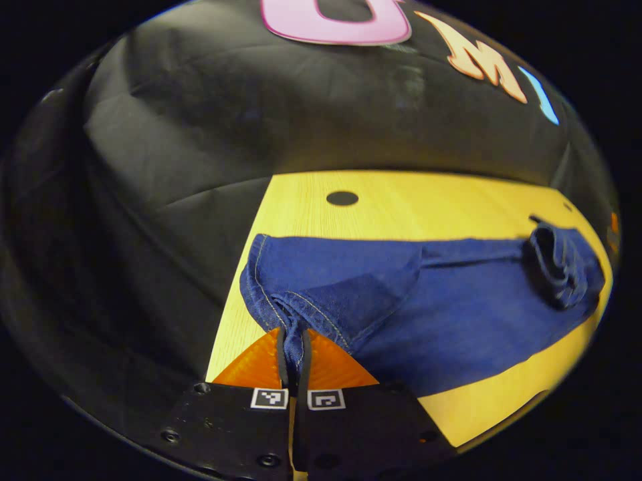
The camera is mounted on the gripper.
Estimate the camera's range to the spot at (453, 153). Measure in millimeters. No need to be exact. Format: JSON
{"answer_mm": 386}
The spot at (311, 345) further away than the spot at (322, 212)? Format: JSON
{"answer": false}
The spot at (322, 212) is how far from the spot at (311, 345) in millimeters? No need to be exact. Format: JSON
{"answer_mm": 245}
